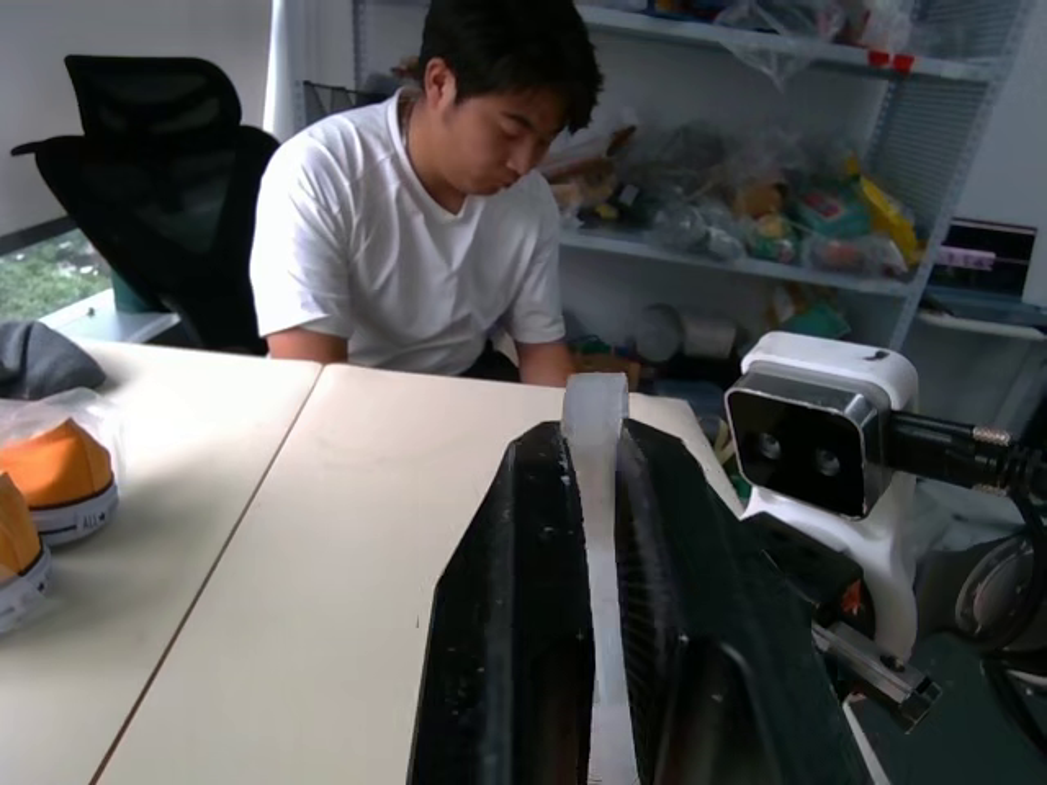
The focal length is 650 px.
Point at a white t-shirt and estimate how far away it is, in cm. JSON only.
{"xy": [362, 260], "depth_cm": 85.6}
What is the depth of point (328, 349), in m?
0.83
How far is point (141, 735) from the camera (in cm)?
29.8
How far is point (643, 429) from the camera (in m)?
0.09
